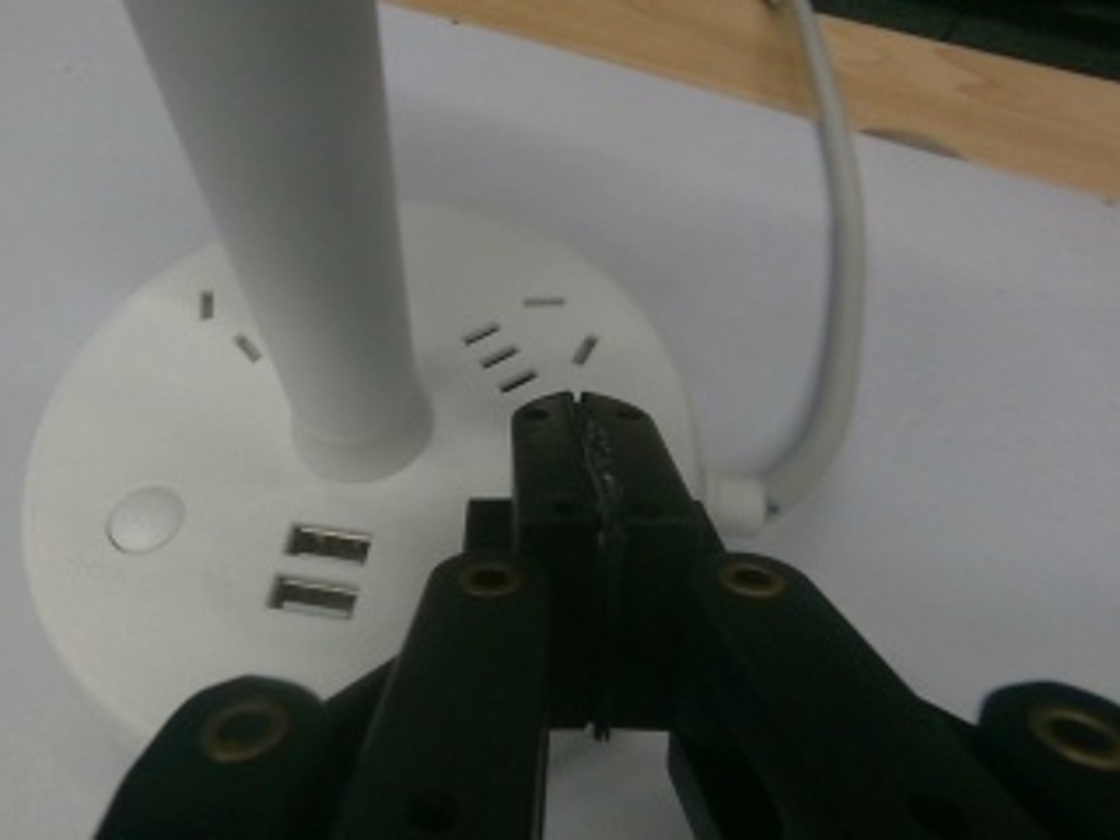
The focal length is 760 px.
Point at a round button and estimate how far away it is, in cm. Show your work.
Pixel: (145, 519)
Opposite edges: (106, 519), (183, 519)
Size in the image = 183 - 106 = 77 px
Physical size ≈ 1.3 cm
Depth = focal length × physical size / size in the image = 760 × 1.3 / 77 = 12.8 cm
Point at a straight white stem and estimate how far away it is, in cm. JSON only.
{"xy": [285, 211], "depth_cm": 8.2}
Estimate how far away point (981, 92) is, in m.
0.27
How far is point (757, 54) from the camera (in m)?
0.28
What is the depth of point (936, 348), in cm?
18.1
